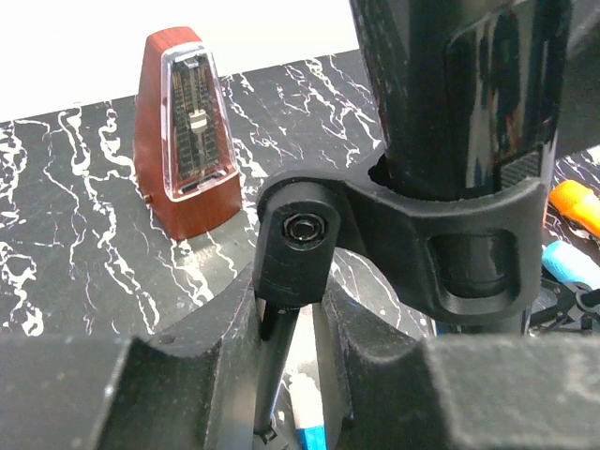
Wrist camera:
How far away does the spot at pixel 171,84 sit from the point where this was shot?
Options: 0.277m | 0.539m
0.277m

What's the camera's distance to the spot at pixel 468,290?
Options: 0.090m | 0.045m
0.090m

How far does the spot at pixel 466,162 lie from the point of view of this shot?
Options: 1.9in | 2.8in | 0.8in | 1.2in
2.8in

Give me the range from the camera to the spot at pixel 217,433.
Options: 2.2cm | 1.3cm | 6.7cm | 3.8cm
6.7cm

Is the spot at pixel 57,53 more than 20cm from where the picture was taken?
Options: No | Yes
Yes

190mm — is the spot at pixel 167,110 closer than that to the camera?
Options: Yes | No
No

